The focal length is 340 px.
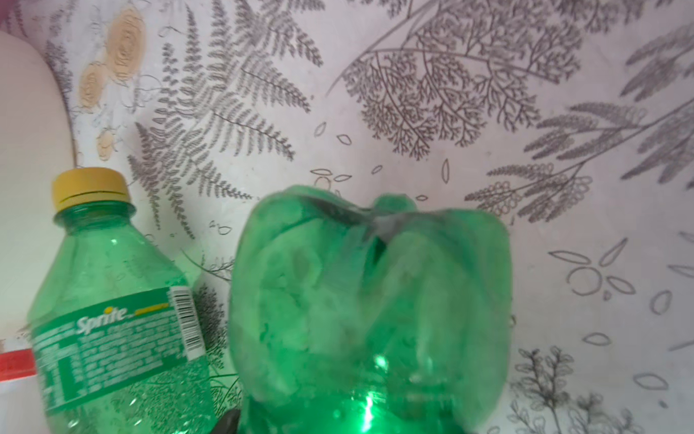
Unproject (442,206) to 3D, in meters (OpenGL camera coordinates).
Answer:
(0.033, 0.003, -0.119)

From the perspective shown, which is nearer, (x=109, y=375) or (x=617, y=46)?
(x=617, y=46)

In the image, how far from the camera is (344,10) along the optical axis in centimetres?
13.9

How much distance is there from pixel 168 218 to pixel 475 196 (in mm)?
158

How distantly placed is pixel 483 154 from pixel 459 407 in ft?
0.245

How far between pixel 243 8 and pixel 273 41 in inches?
1.00

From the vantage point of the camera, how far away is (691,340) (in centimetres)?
9.0

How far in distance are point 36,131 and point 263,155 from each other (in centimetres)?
16.7

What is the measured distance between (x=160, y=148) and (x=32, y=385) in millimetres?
185

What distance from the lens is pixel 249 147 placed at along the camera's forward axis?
16.0 centimetres

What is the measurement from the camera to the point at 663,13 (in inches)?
3.73

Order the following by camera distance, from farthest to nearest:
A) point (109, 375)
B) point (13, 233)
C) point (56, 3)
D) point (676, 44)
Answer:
point (56, 3) → point (13, 233) → point (109, 375) → point (676, 44)

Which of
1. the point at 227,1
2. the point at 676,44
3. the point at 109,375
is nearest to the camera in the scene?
the point at 676,44

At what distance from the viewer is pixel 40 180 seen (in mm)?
211

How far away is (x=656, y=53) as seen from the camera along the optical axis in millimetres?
95

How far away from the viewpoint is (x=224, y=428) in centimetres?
8.1

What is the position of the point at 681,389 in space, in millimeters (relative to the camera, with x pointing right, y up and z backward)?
(89, -43, -90)

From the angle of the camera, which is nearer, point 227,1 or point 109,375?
point 109,375

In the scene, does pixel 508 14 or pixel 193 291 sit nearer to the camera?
pixel 508 14

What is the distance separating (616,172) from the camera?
3.87 inches

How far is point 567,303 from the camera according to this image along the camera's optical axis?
0.102 meters

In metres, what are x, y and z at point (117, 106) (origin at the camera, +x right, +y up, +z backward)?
(-0.140, 0.062, -0.209)

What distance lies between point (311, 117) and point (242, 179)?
4.5cm
